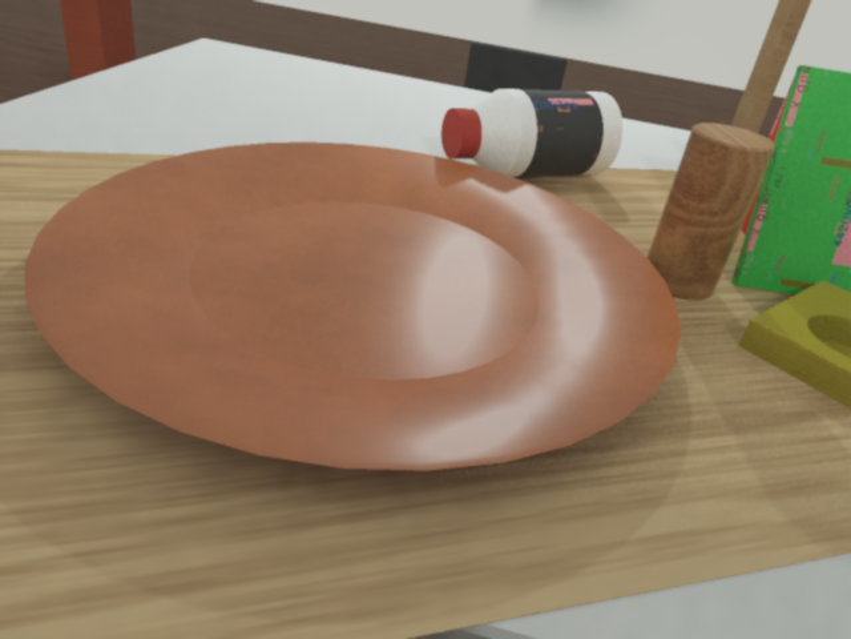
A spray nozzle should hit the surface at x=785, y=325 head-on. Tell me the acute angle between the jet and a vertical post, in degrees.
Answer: 0 deg
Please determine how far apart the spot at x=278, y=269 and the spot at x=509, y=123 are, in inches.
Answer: 7 in
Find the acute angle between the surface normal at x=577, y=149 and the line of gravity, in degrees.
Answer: 88 deg
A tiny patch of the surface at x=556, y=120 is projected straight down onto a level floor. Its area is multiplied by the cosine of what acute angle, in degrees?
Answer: 54 deg
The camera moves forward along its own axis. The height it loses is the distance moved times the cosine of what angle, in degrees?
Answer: 58 deg
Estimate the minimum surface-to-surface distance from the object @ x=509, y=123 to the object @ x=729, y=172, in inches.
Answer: 4 in
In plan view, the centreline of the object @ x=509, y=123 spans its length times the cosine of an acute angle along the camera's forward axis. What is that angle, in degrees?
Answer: 62 deg
